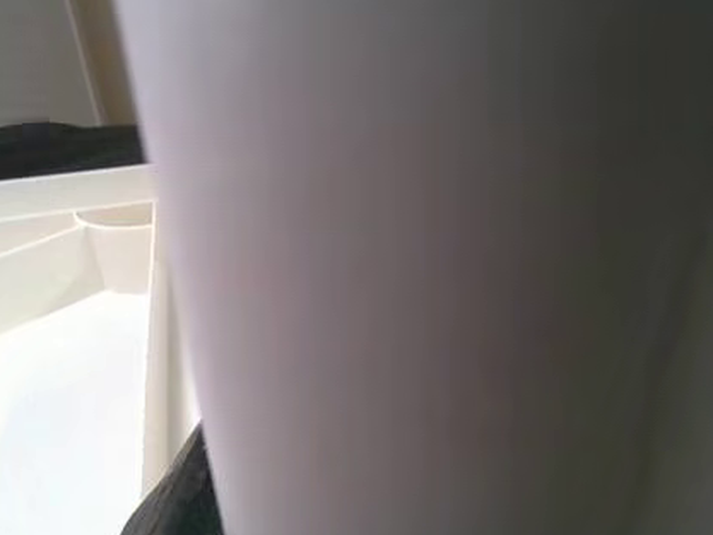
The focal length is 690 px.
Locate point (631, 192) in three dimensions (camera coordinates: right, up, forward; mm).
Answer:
(16, 4, 40)

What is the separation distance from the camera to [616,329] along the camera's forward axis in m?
0.044

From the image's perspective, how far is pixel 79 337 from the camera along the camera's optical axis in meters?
0.292

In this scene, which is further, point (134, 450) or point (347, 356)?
point (134, 450)

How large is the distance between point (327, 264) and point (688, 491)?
1.28 inches

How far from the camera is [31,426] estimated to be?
9.33 inches

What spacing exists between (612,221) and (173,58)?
0.030 m

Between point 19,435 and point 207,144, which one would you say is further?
point 19,435

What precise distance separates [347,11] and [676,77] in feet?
0.060

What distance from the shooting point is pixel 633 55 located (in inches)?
1.46

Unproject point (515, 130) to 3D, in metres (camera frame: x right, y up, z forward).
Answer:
(0.009, 0.008, 0.039)

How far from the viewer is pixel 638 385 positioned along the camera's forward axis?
46 millimetres

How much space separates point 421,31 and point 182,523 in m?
0.047

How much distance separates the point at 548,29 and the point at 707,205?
0.57 inches

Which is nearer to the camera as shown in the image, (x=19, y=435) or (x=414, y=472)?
(x=414, y=472)

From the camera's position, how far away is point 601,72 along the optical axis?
0.123 feet

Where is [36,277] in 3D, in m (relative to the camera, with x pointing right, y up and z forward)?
(-0.144, -0.005, 0.314)

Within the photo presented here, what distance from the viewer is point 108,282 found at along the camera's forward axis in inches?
12.88

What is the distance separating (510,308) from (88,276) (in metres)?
0.312

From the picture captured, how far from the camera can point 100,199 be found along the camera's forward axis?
0.354 metres

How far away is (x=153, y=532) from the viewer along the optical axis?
6.1 centimetres
